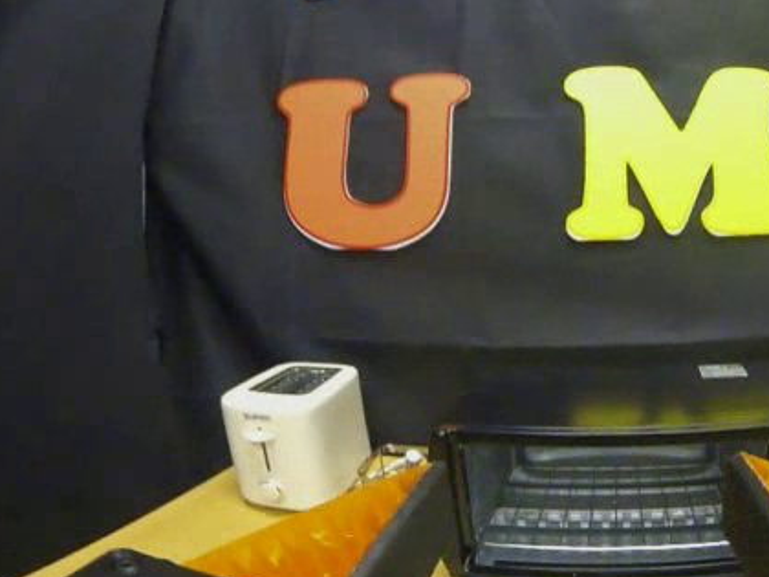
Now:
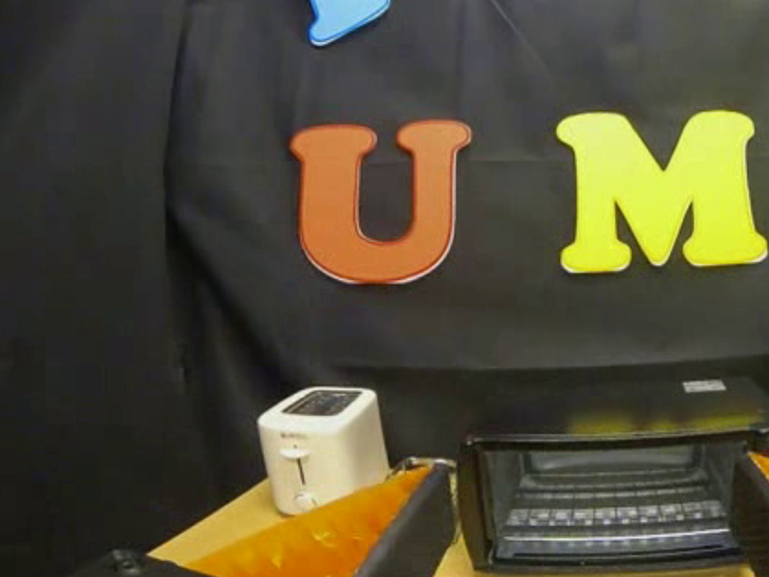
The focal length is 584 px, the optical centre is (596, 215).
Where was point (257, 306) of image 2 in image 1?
[238, 274]
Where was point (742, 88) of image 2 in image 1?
[768, 45]
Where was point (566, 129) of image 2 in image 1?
[575, 83]
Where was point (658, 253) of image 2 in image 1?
[674, 221]
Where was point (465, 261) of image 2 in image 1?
[461, 225]
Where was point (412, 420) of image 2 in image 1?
[400, 401]
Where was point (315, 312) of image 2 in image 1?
[299, 280]
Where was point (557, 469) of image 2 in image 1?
[553, 462]
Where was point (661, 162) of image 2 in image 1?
[679, 121]
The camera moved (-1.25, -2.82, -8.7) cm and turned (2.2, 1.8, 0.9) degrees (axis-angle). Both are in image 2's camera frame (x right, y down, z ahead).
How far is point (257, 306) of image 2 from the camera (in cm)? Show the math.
Same point in image 1: (238, 274)
Lens distortion: too large to triangulate
Estimated depth ~ 83.5 cm
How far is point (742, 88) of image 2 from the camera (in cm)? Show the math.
Same point in image 1: (768, 45)
Lens distortion: too large to triangulate
Estimated depth ~ 96.8 cm
